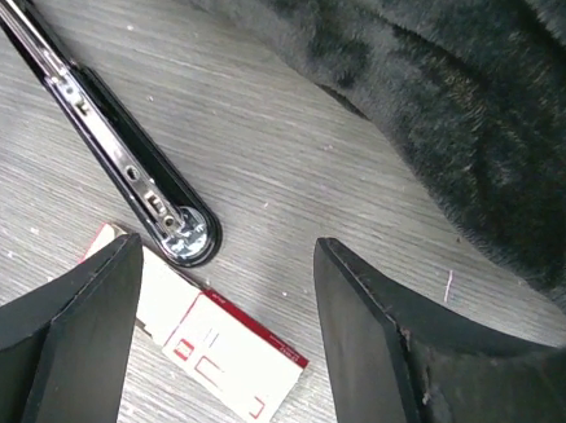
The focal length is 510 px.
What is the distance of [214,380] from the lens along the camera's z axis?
0.902 ft

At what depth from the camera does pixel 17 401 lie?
0.063 meters

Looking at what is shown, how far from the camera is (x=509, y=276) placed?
0.887ft

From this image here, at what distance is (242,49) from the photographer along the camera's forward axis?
12.25 inches

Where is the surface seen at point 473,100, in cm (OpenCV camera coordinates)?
(5.7, -3.4, 15.8)

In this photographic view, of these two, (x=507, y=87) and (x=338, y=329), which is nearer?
(x=338, y=329)

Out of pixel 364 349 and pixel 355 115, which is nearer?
pixel 364 349

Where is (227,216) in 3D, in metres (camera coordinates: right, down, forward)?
(-0.033, 0.003, 0.298)

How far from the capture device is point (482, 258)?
10.76 inches

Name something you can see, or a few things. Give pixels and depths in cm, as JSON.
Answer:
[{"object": "staples", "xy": [229, 351], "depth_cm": 27.5}, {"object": "black-and-chrome stapler", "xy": [87, 104], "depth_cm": 29.5}]

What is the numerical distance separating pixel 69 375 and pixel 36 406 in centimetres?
1.4

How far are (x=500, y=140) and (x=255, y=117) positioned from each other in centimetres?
17.1

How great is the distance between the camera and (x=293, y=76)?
0.303 m

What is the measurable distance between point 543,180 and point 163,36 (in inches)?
9.81

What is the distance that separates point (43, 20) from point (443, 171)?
0.283m

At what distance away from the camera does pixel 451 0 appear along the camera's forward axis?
143 millimetres

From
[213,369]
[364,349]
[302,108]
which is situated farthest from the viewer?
[302,108]

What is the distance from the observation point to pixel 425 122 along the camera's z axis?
16.8 centimetres
